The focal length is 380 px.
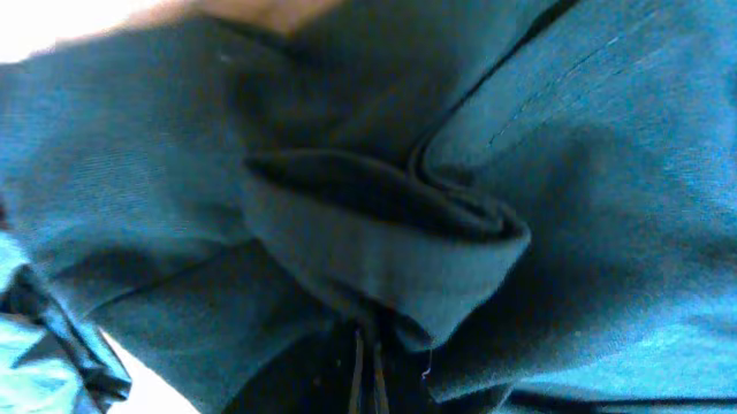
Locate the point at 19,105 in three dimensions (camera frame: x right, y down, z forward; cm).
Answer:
(-12.3, -3.6, 13.0)

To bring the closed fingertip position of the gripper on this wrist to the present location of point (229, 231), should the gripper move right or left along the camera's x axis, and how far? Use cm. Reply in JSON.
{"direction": "left", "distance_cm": 5.4}

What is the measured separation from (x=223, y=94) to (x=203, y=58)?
0.48 inches

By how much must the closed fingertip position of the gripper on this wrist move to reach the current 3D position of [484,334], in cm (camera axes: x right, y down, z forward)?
(4.3, 1.3, 4.3)

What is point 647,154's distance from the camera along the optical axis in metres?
0.116

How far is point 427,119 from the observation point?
114 mm

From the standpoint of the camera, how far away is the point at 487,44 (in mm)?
100

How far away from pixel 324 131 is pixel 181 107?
0.166ft

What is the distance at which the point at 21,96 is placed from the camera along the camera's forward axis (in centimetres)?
12.9

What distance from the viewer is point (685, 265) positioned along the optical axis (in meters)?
0.132

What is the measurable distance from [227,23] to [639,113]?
0.411 ft

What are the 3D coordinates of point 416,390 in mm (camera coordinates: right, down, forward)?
(8, 30, 61)

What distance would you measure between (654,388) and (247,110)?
229 mm

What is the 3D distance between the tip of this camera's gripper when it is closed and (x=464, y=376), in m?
0.060

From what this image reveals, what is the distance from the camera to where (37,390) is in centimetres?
22.1

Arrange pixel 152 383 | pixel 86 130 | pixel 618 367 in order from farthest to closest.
1. pixel 152 383
2. pixel 618 367
3. pixel 86 130

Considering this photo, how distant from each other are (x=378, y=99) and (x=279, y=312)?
0.283ft

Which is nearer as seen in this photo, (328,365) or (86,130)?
(328,365)

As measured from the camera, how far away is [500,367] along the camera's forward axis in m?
0.137

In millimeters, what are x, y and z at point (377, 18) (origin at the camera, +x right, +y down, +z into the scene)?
(2, -51, 101)

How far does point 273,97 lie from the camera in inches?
4.69

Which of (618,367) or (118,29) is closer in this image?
(118,29)

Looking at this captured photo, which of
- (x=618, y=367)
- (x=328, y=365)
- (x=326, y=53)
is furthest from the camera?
(x=618, y=367)

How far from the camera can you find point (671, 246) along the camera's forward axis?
130 millimetres

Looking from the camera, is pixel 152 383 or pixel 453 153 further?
pixel 152 383

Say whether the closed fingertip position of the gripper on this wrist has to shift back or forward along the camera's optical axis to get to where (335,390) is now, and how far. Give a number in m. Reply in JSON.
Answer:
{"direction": "back", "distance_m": 0.035}

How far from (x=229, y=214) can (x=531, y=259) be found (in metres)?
0.115
